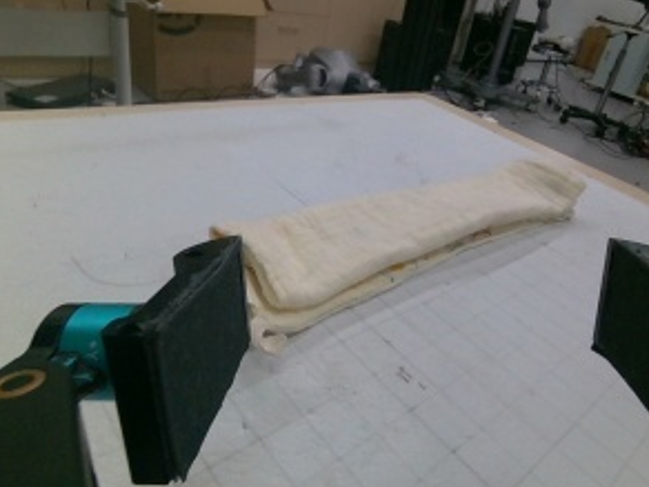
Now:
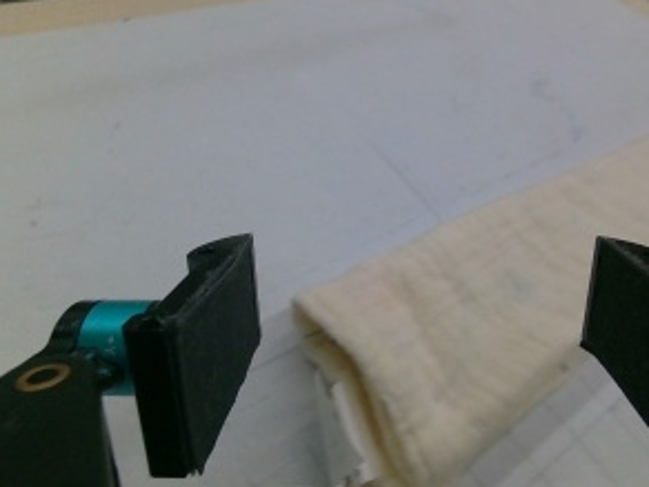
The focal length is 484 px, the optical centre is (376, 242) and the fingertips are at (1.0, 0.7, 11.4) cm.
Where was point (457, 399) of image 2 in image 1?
[314, 279]
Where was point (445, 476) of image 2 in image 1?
[301, 306]
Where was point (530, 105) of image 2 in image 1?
[391, 166]
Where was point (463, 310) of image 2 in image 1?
[321, 242]
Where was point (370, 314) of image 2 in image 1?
[260, 237]
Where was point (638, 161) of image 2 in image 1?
[456, 186]
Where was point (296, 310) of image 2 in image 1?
[213, 232]
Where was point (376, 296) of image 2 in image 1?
[266, 232]
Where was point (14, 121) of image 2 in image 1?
[24, 159]
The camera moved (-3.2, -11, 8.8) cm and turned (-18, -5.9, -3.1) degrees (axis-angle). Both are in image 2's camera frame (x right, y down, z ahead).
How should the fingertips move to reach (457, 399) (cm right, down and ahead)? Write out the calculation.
Match in image 1: (314, 279)
Lens distortion: small
With the camera's turn undone = (314, 279) rotated by (18, 5.9, 3.1) degrees = (366, 123)
Disparity in y = 123 - 399 = -276 px
Pixels from centre = 123 - 242 = -119 px
Depth = (focal length · move down - pixels from centre · move ahead) / disparity = (484 · (-11) - (-119) · 8.8) / (-276) = (-5324 - (-1047.2)) / (-276) = -4276.8 / (-276) = 15.5 cm
Right of the camera = (x - centre x) · depth / focal length = (457 - 376) · 15.5 / 484 = 2.6 cm
Down from the camera = (y - centre y) · depth / focal length = (399 - 242) · 15.5 / 484 = 5.0 cm
From the fingertips = (right, down, depth) - fingertips = (2.6, 5.0, 15.5) - (1.0, 0.7, 11.4) = (1.6, 4.3, 4.1) cm
Between the fingers? no
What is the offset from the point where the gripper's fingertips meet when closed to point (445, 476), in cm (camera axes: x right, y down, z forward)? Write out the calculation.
Match in image 1: (301, 306)
Lens distortion: small
With the camera's turn undone = (301, 306) rotated by (18, 5.9, 3.1) degrees = (352, 150)
Disparity in y = 150 - 476 = -326 px
Pixels from centre = 150 - 242 = -92 px
Depth = (focal length · move down - pixels from centre · move ahead) / disparity = (484 · (-11) - (-92) · 8.8) / (-326) = (-5324 - (-809.6)) / (-326) = -4514.4 / (-326) = 13.8 cm
Right of the camera = (x - centre x) · depth / focal length = (445 - 376) · 13.8 / 484 = 2.0 cm
Down from the camera = (y - centre y) · depth / focal length = (476 - 242) · 13.8 / 484 = 6.7 cm
From the fingertips = (right, down, depth) - fingertips = (2.0, 6.7, 13.8) - (1.0, 0.7, 11.4) = (1.0, 6.0, 2.4) cm
Between the fingers? no
